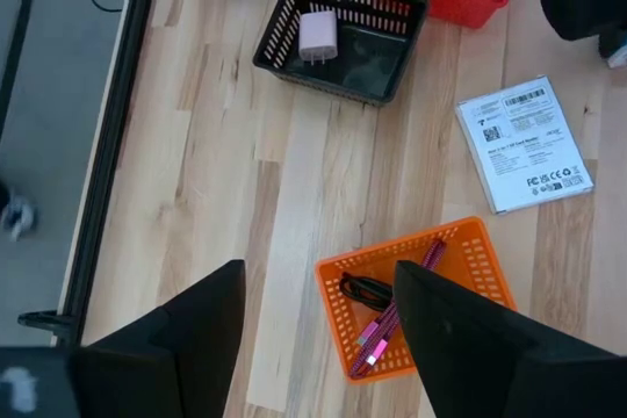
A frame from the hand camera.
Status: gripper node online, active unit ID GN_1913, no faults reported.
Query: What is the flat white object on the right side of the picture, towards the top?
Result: It is a white product box with printed text and codes on it.
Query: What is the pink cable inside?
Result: The orange basket
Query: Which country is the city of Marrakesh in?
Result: Marrakesh is in Morocco.
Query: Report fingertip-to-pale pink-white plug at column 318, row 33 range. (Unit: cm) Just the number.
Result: 37.8
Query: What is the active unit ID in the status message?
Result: The active unit ID is GN_1913.
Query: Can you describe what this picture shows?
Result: A wooden tabletop seen from above, with small plastic baskets, cables, a plug and a white box on it, and dark gripper fingers at the bottom edge.
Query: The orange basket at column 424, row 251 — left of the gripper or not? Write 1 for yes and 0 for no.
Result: 0
